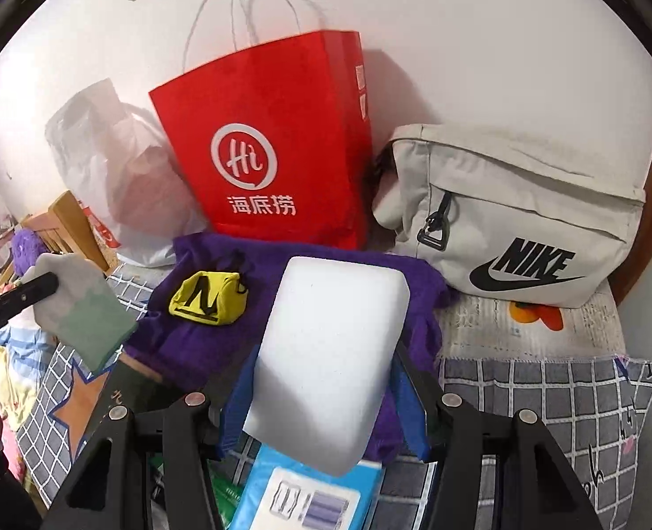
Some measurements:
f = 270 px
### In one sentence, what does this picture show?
A black gripper with blue pads is at a white block, above a cluttered checked cloth with bags, a purple cloth and other items against a pale wall.

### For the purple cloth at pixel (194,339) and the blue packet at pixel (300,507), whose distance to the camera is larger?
The purple cloth.

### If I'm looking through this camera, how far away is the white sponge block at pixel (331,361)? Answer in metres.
About 0.088 m.

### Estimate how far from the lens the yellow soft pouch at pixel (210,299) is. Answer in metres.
About 0.315 m.

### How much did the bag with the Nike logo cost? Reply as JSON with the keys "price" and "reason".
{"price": null, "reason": "I can't tell what the bag cost from the photo, as no price for it is visible."}

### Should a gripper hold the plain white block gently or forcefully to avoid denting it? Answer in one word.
Gently

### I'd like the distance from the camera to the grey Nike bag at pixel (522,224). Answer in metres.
About 0.208 m.

